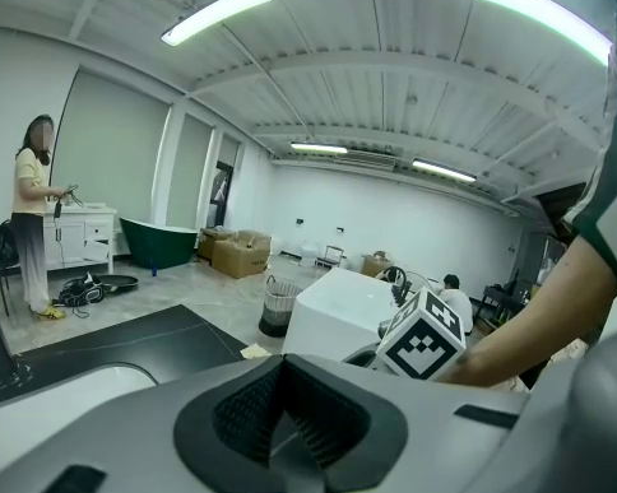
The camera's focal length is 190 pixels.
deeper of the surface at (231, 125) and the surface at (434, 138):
surface at (231, 125)
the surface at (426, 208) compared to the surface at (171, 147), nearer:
surface at (171, 147)
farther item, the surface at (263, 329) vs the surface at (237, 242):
surface at (237, 242)
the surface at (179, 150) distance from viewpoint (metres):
2.64
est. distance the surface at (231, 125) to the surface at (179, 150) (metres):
1.40
